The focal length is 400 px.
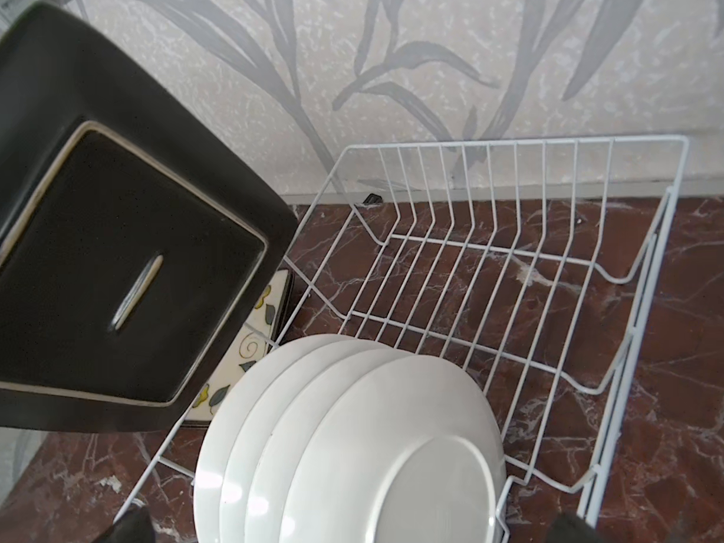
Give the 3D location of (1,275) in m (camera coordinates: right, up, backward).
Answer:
(-0.171, -0.002, -0.180)

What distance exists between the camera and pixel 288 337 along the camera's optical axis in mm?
525

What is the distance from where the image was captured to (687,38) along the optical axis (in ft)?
1.19

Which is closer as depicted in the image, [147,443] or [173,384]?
[173,384]

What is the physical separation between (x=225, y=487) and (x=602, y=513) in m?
0.28

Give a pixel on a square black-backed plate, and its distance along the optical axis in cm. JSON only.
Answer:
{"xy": [86, 263], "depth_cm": 20.7}

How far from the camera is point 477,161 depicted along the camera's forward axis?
0.53 meters

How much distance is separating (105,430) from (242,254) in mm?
143

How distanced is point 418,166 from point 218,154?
381 millimetres

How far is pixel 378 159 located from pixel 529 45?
0.788 ft

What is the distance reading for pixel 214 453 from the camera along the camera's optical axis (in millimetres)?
245

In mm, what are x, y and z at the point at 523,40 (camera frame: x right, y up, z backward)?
(155, 207, -408)

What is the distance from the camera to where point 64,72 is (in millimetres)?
177

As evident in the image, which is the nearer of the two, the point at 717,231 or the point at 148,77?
the point at 148,77

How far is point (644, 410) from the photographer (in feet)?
1.07

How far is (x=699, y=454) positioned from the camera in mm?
296

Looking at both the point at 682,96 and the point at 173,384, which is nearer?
the point at 173,384

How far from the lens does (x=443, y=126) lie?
51.6 centimetres
